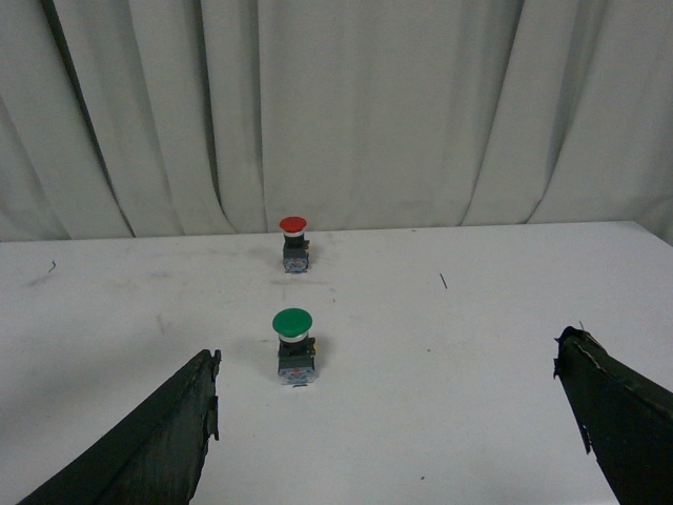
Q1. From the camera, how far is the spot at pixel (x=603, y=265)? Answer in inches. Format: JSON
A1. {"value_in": 24.3}

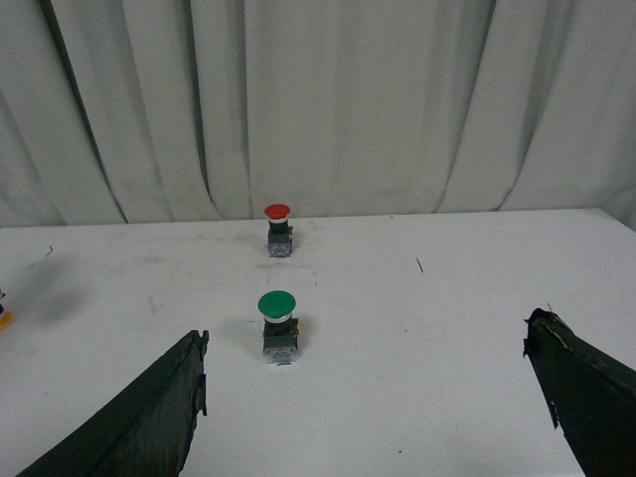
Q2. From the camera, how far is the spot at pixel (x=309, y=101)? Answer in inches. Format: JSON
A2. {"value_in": 23.1}

